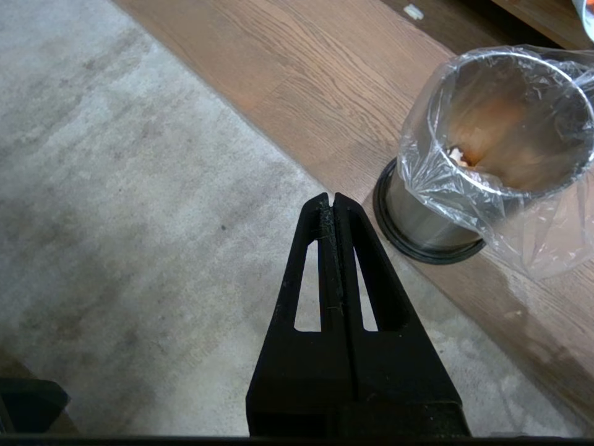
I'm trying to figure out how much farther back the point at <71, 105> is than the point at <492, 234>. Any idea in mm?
399 mm.

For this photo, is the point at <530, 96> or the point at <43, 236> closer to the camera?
The point at <530, 96>.

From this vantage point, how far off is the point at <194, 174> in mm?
812 mm.

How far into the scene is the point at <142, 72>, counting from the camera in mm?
892 mm.

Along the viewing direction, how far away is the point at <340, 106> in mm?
860 mm.

